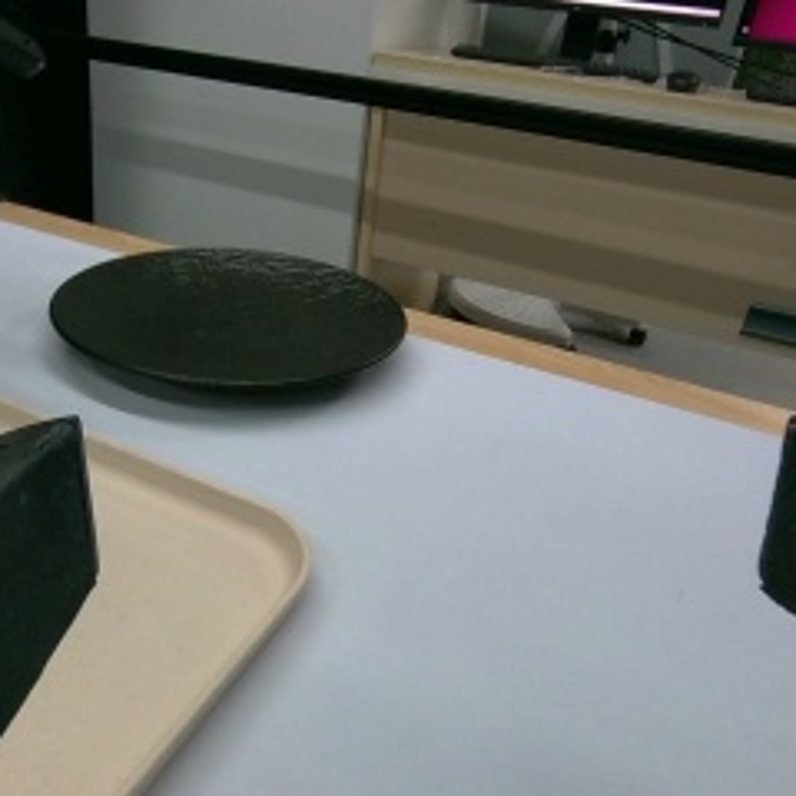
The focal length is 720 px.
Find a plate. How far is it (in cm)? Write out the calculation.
Location: (210, 320)
Edges: (54, 320), (402, 320)
Apparent size = 402 - 54 = 348 px
Physical size ~ 19.8 cm
Distance = focal length * physical size / apparent size = 720 * 19.8 / 348 = 41.0 cm
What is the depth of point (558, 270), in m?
1.417
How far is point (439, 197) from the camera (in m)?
1.454
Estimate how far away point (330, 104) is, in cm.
148.1
